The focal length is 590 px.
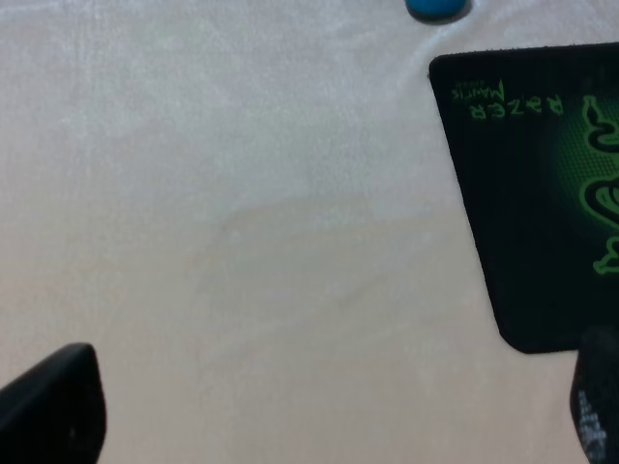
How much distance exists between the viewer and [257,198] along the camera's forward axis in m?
0.414

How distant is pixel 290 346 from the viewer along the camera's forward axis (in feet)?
1.185

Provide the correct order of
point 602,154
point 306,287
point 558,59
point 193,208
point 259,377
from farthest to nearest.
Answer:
point 558,59
point 602,154
point 193,208
point 306,287
point 259,377

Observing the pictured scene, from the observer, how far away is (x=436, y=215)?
409 mm

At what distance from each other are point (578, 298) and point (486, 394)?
0.091m

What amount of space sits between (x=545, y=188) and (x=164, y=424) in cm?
29.8

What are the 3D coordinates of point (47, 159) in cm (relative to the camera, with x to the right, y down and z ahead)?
(-18.9, -5.0, 42.8)

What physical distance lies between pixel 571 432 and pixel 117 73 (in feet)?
1.336

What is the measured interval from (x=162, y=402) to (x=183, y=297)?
0.216ft

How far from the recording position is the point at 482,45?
0.491 m

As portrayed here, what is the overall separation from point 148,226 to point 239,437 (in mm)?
154

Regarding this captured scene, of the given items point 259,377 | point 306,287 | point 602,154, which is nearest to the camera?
point 259,377

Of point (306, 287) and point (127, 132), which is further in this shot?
point (127, 132)

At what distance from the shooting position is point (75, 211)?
40.6cm

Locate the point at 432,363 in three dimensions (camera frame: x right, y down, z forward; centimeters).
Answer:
(7.4, 8.2, 35.7)

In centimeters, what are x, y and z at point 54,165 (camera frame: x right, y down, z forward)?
(-18.3, -4.5, 42.5)

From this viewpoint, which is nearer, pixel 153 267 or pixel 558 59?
pixel 153 267

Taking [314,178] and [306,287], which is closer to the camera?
[306,287]

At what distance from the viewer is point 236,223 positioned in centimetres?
40.3

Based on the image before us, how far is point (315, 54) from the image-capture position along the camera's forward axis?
0.485 m

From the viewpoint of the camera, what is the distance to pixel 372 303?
0.376m

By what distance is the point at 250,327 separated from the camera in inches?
14.44

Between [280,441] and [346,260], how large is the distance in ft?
0.399
